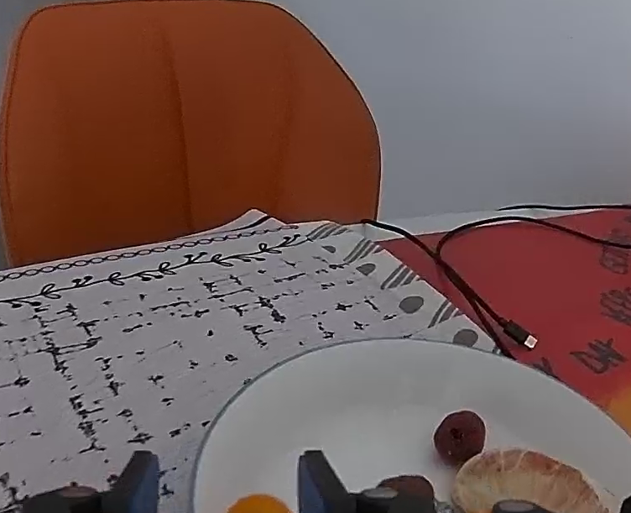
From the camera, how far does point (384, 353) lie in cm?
30.4

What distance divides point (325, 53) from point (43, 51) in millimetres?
361

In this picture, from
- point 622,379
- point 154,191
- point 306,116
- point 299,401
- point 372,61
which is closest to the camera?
point 299,401

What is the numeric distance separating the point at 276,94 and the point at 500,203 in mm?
451

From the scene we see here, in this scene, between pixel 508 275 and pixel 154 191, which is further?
pixel 154 191

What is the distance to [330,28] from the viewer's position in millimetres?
1298

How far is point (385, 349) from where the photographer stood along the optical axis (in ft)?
1.00

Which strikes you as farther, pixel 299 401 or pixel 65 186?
pixel 65 186

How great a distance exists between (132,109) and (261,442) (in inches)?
19.71

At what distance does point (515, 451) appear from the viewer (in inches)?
10.51

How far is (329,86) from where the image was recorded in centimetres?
77.3

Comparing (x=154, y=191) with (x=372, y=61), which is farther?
(x=372, y=61)

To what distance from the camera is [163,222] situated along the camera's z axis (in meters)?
0.70

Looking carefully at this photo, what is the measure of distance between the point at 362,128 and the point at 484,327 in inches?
17.03

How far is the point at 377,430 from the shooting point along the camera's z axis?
286 mm

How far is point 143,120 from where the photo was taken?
66.5 cm

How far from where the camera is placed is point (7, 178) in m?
0.52

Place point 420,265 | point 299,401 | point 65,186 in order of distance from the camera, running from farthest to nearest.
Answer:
point 65,186, point 420,265, point 299,401

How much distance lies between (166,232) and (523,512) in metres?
0.65

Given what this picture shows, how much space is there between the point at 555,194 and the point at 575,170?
56mm

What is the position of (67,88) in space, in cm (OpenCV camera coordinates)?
(-24.4, -17.4, 57.8)

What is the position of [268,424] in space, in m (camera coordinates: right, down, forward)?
(-0.019, 0.071, 0.257)

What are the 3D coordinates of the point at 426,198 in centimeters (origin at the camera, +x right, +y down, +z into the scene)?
(21.0, -11.0, 116.5)
